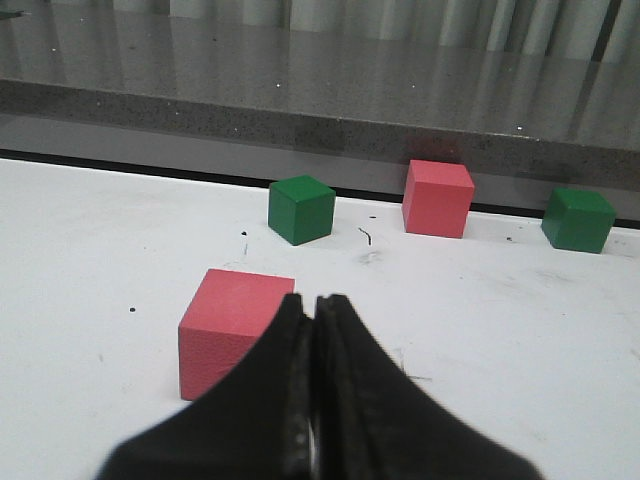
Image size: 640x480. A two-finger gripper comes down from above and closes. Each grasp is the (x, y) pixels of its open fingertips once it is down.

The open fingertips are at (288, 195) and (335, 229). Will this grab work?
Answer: Yes

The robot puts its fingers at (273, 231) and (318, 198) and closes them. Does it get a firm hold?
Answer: Yes

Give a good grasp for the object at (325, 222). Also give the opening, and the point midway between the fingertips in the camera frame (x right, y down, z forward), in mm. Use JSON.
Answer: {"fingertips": [[261, 204], [340, 224]], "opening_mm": 87, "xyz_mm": [-21, -3, 497]}

